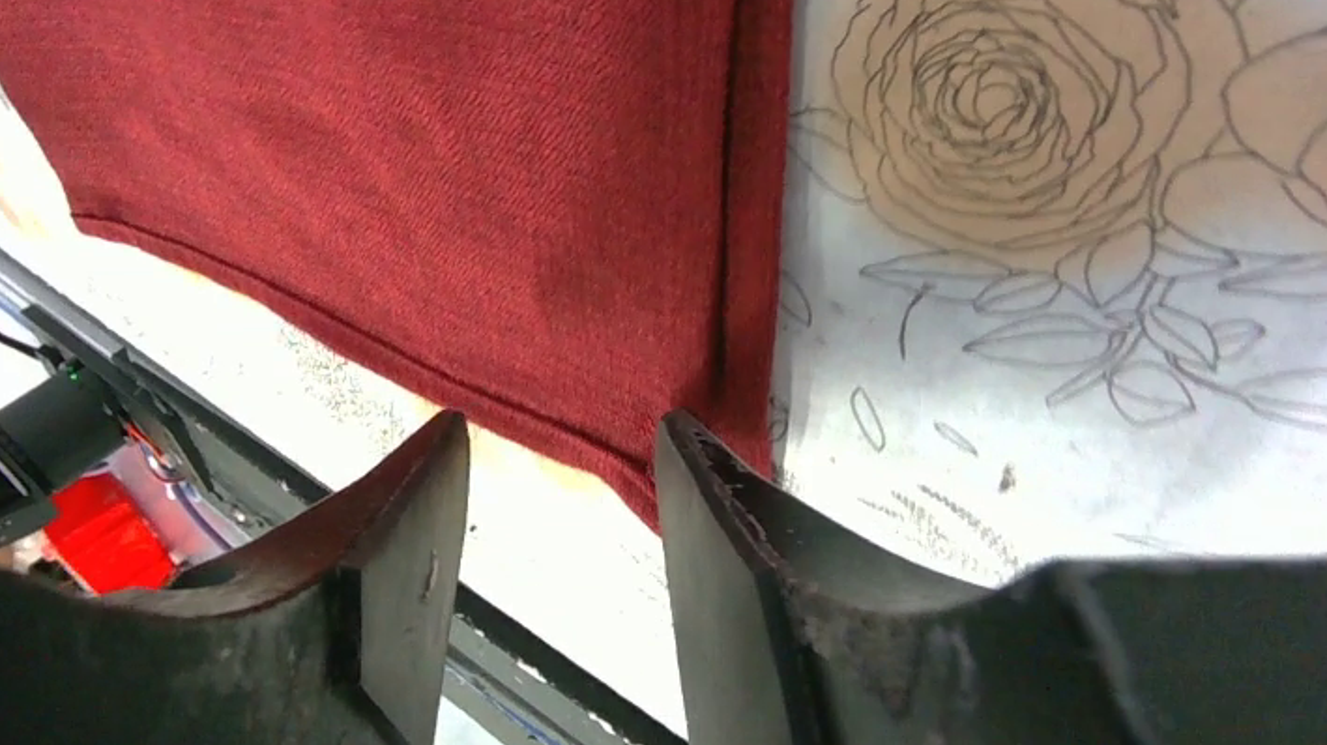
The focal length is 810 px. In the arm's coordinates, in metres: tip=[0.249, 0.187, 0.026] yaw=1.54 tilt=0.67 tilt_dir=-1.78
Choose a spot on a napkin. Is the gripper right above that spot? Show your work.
Napkin: at (382, 111)
Spot straight below the gripper: (612, 374)
Error right in the image ≈ -0.054 m
Error up in the image ≈ 0.039 m
Image right, in the arm's axes = (cos(yaw), sin(yaw)) = (cos(1.54), sin(1.54)) = (0.031, 1.000)
Image up, in the arm's axes = (-sin(yaw), cos(yaw)) = (-1.000, 0.031)
Move = error right * image right + error up * image up = -0.054 * (0.031, 1.000) + 0.039 * (-1.000, 0.031) = (-0.041, -0.053) m
Target = tip + move = (0.249, 0.187) + (-0.041, -0.053) = (0.208, 0.134) m
Distance to move = sqrt((-0.041)^2 + (-0.053)^2) = 0.067 m
Lined up (within 0.02 m)? 0.067 >= 0.02, so no
